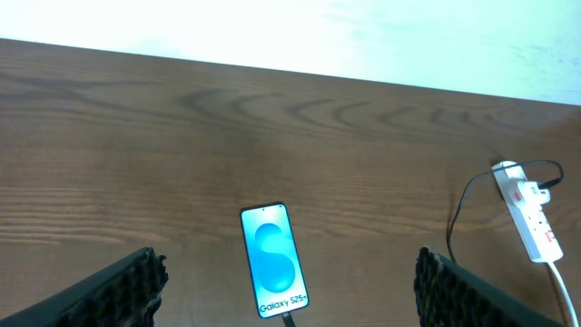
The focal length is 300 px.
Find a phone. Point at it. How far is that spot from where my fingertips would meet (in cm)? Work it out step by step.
Where the fingertips would meet: pixel (290, 268), depth ~ 9.5 cm
Phone: pixel (281, 295), depth ~ 42.1 cm
Ahead = object depth - fingertip depth = 42.1 - 9.5 = 32.6 cm
Right of the fingertips ~ -1.5 cm
Down from the fingertips ~ 15.5 cm
Total distance = sqrt(ahead**2 + right**2 + down**2) = sqrt(32.6**2 + (-1.5)**2 + 15.5**2) = 36.1 cm
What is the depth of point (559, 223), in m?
0.62
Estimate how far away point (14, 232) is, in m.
0.39
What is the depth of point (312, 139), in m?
0.56
